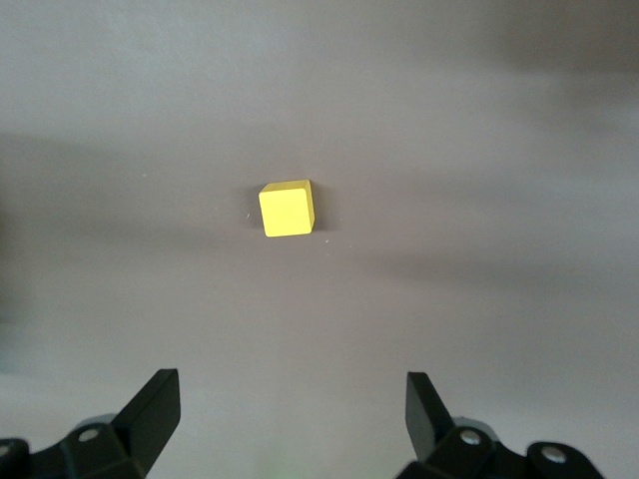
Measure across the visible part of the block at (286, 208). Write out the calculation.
True size ≈ 5.8 cm
Edges: (284, 182), (290, 236)
Apparent size = √((290 - 284)² + (236 - 182)²) = 54 px
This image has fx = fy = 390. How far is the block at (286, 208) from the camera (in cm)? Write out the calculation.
Depth = focal length · true size / apparent size = 390 · 5.8 / 54 = 41.9 cm
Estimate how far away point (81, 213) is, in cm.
47.5
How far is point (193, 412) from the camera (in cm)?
57.9
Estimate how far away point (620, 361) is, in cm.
49.4
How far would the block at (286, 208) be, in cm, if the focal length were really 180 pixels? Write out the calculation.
Depth = focal length · true size / apparent size = 180 · 5.8 / 54 = 19.3 cm
